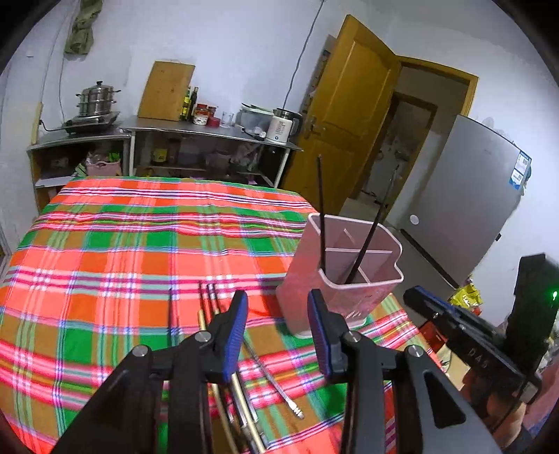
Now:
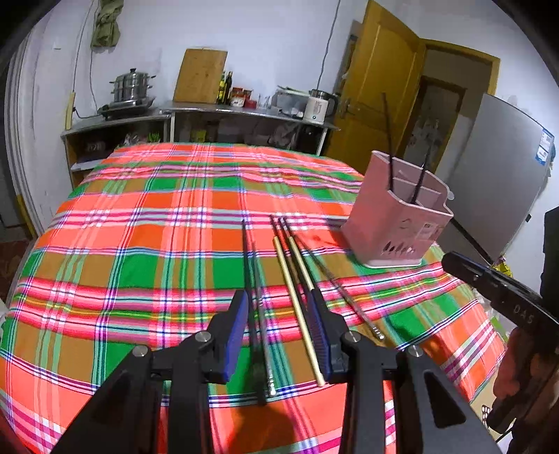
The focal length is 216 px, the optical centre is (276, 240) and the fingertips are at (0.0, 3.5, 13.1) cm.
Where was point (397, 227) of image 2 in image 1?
[329, 305]
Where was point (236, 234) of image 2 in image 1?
[163, 307]
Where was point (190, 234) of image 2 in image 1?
[120, 306]
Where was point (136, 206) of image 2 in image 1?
[74, 269]
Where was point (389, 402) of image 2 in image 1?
out of view
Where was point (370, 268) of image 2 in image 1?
[302, 338]
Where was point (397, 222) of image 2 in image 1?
[330, 300]
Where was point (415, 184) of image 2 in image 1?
[358, 250]
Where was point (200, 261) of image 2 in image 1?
[128, 338]
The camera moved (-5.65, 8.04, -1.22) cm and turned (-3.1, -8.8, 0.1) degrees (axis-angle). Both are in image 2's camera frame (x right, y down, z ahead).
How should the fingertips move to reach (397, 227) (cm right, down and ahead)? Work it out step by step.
Same point in image 1: (329, 305)
Lens distortion: too large to triangulate
Depth by eye ≈ 24.4 cm
Right of the camera ≈ 15.5 cm
Down from the camera ≈ -1.6 cm
From the fingertips = (right, down, depth) - fingertips = (15.5, -1.6, 24.4) - (0.0, 3.5, 13.1) = (15.5, -5.1, 11.3) cm
Would the fingertips close on that exact spot? no
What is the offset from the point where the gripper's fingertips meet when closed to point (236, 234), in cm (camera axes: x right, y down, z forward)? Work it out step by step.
Same point in image 1: (163, 307)
Lens distortion: too large to triangulate
Depth by eye ≈ 27.6 cm
Right of the camera = (x - centre x) · depth / focal length = (236 - 276) · 27.6 / 216 = -5.1 cm
Down from the camera = (y - centre y) · depth / focal length = (234 - 240) · 27.6 / 216 = -0.8 cm
From the fingertips = (right, down, depth) - fingertips = (-5.1, -0.8, 27.6) - (0.0, 3.5, 13.1) = (-5.1, -4.3, 14.5) cm
Would the fingertips close on that exact spot? no
